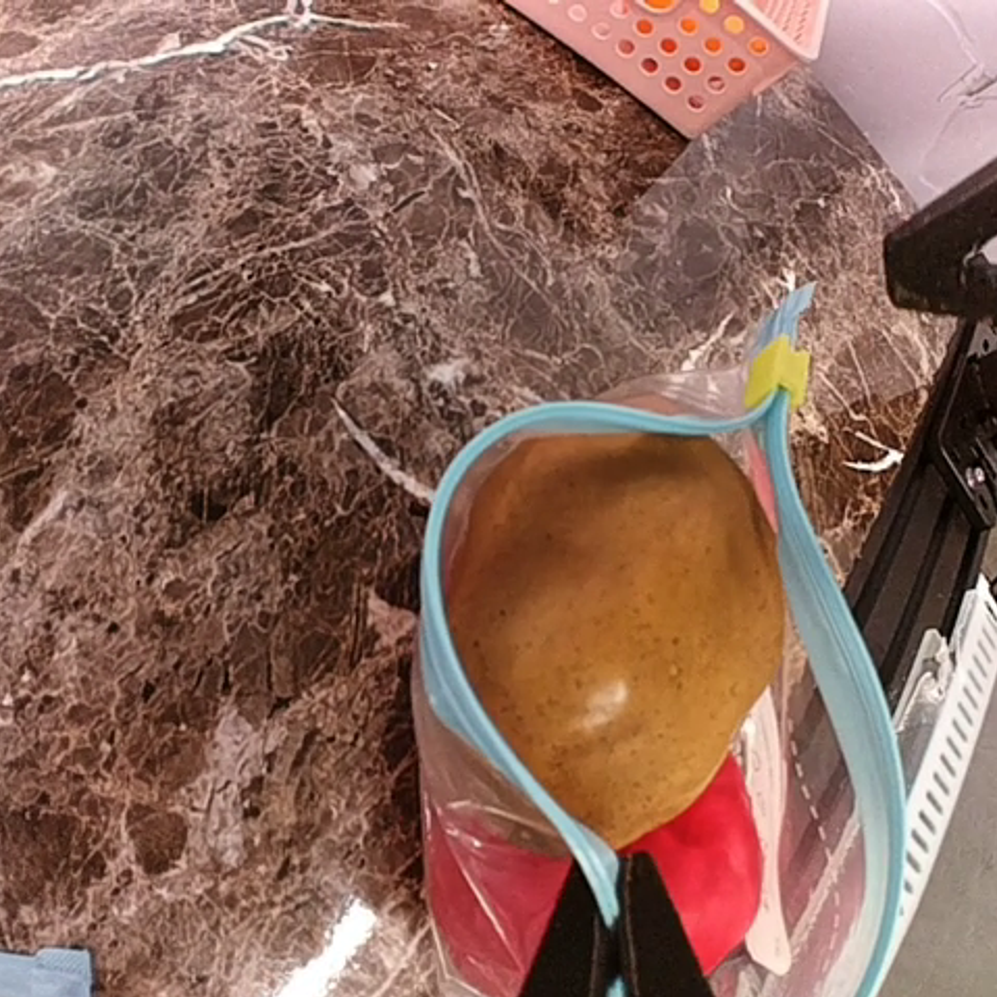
- Robot, how far forward along the gripper's pointing direction is the brown-tan fruit from your fingertips? Round it.
- 2 cm.
- In this image, is the pink basket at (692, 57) less than 10 cm from the tips of the fingers? Yes or no?
- No.
- Up or down, and how much, to bring the fingers in line with the brown-tan fruit in the wrist camera picture? Round it.
- 4 cm up.
